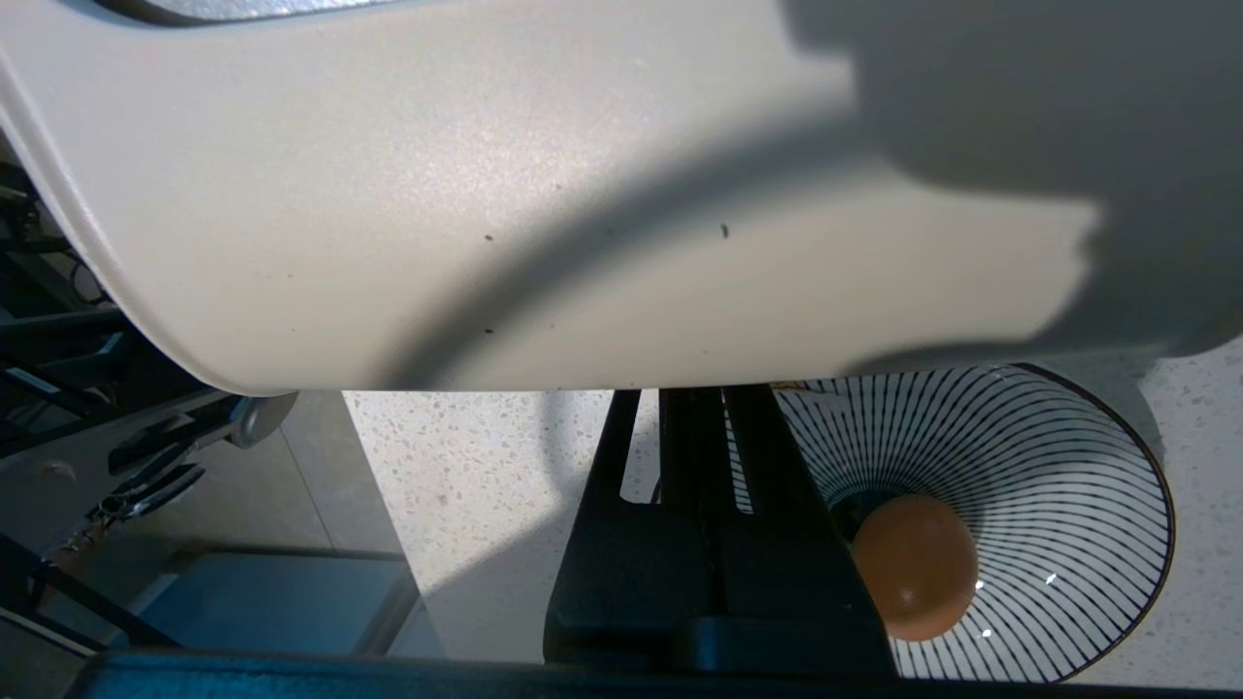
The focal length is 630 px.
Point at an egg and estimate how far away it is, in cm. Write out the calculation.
Location: (913, 568)
Opposite edges: (890, 501), (950, 628)
Size in pixels = √((950 − 890)² + (628 − 501)²) = 140 px
Physical size ≈ 4.4 cm
Distance = focal length × physical size / size in pixels = 630 × 4.4 / 140 = 19.8 cm
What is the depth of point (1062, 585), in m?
0.225
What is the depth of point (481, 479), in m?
0.293
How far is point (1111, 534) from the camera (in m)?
0.209
